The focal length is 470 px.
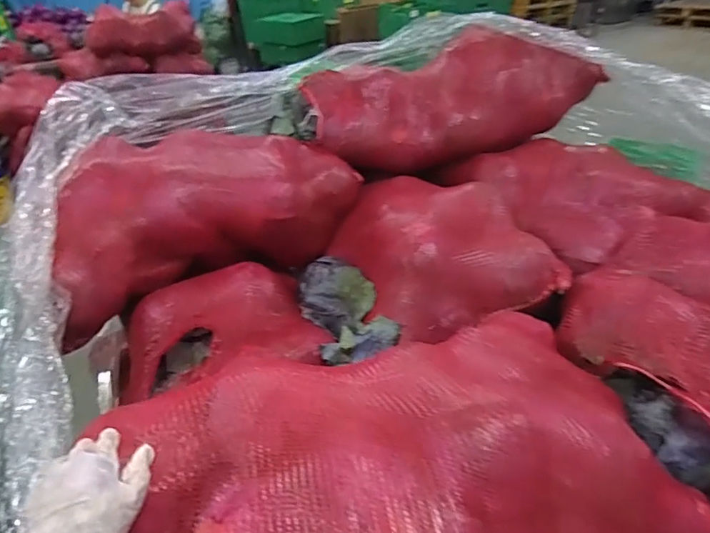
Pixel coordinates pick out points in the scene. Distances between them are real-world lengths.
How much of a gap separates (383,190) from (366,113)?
0.602 ft

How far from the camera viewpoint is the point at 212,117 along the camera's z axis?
116.1 cm

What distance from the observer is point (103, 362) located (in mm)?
1060

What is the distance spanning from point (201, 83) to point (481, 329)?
2.849 ft

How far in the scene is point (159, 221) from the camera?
0.84 meters

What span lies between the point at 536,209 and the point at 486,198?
0.456 feet

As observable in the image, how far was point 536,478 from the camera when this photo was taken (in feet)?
1.64

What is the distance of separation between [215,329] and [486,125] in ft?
2.52

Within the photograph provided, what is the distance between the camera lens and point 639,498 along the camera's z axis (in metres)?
0.53

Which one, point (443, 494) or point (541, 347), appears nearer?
point (443, 494)

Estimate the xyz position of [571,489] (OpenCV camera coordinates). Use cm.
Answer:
(23.0, 23.7, 50.5)

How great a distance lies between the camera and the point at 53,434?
61.4 cm

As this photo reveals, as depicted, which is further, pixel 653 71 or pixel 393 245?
pixel 653 71

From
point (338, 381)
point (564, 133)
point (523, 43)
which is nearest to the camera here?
point (338, 381)

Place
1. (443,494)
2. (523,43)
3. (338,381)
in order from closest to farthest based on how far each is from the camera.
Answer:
(443,494), (338,381), (523,43)

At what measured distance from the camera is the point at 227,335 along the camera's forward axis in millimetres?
835

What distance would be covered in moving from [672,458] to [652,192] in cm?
57.1

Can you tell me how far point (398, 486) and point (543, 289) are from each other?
1.624 feet

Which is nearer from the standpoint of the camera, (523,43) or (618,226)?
(618,226)

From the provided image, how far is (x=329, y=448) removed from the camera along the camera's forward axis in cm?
55.2

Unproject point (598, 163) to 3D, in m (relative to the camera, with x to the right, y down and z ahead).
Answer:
(0.532, -0.225, 1.035)

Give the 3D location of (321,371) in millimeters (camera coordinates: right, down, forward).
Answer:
(-46, 145, 657)

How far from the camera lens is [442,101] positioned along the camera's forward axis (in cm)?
108.9
